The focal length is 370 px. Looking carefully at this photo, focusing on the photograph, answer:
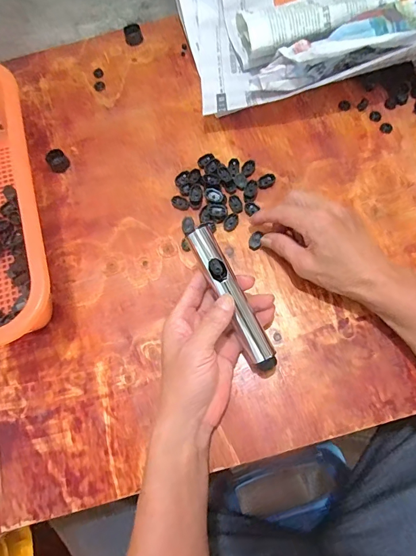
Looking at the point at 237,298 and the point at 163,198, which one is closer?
the point at 237,298

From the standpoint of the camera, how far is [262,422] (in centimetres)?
36.8

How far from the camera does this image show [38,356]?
15.98 inches

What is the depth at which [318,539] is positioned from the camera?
0.441m

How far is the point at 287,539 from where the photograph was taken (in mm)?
452

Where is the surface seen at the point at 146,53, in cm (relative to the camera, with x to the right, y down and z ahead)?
(-8.8, -32.1, 53.4)

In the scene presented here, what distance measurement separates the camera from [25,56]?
1.805 ft

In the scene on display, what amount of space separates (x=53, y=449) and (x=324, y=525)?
12.88 inches

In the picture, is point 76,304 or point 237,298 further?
point 76,304

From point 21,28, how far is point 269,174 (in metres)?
0.396

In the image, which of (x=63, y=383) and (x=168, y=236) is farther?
(x=168, y=236)

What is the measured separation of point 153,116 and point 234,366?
0.341 m

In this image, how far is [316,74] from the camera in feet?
1.534

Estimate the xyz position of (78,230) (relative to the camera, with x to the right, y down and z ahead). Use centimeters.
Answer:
(-15.7, -5.7, 45.2)

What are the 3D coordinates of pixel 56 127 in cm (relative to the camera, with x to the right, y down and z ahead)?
(-20.4, -20.2, 50.2)

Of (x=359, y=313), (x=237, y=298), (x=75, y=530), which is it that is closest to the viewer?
(x=237, y=298)

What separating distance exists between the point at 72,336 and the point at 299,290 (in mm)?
255

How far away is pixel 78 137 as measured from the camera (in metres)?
0.493

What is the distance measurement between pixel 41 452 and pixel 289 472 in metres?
0.668

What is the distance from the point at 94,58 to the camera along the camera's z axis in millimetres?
540

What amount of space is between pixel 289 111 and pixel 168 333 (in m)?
0.337

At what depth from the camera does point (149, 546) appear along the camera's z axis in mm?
300

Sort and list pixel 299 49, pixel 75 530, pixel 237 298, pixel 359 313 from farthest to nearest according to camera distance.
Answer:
1. pixel 75 530
2. pixel 299 49
3. pixel 359 313
4. pixel 237 298
